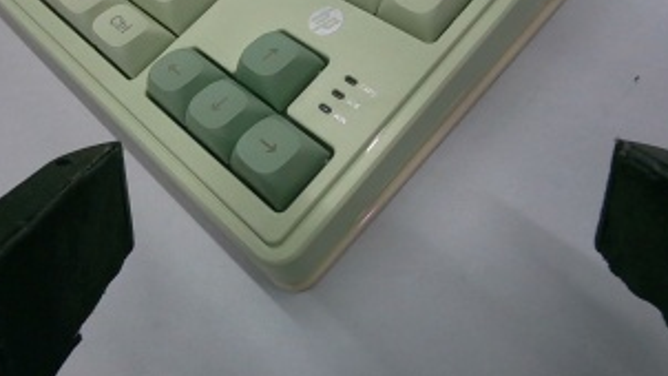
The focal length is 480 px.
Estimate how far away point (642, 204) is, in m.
0.07
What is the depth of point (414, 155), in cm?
12.9
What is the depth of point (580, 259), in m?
0.11
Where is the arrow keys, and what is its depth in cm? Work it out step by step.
Location: (231, 109)
Edges: (201, 138), (245, 92)
Apparent size = √((245 - 201)² + (138 - 92)²) = 64 px
Physical size ≈ 1.6 cm
Distance from the camera = focal length · physical size / apparent size = 480 · 1.6 / 64 = 12.0 cm
